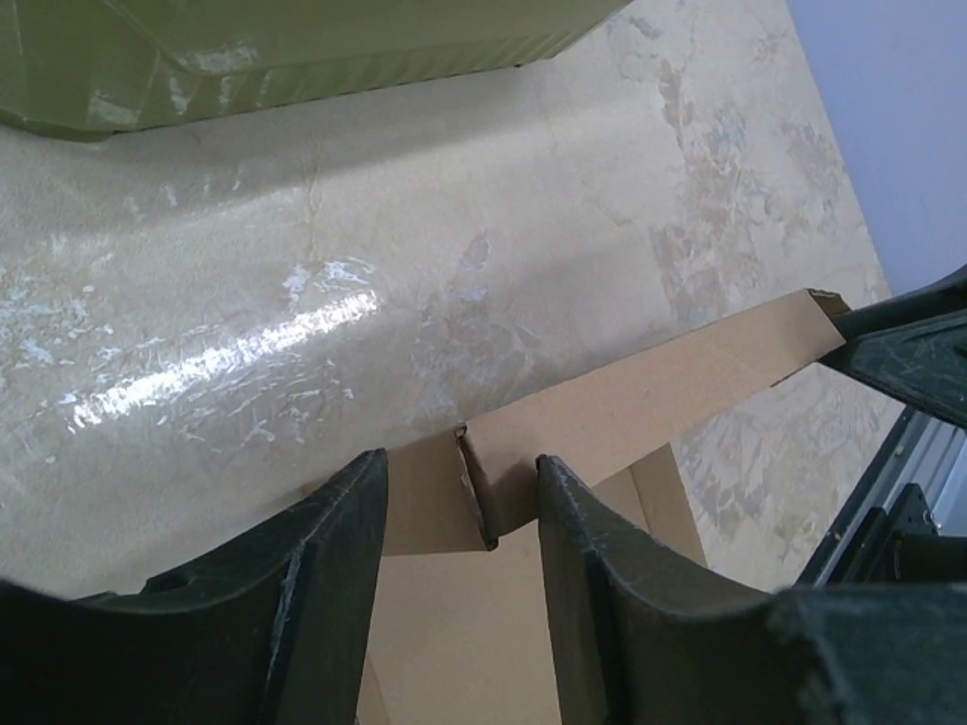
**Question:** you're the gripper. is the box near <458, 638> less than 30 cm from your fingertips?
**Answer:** Yep.

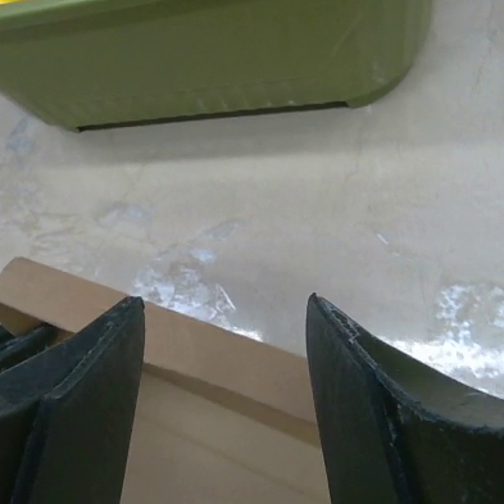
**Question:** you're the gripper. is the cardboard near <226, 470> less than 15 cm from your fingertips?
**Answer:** Nope.

